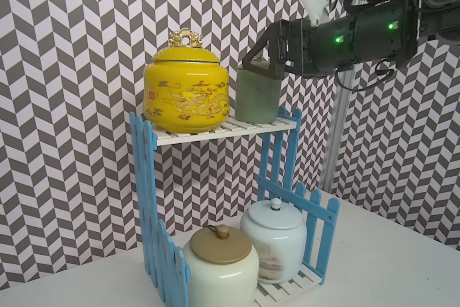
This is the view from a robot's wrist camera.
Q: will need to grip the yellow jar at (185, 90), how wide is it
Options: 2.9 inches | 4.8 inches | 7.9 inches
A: 4.8 inches
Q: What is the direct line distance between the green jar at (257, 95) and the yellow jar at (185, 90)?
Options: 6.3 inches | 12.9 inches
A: 6.3 inches
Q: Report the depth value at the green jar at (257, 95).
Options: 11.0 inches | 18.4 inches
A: 18.4 inches
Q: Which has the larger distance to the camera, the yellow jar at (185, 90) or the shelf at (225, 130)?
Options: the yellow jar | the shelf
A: the shelf
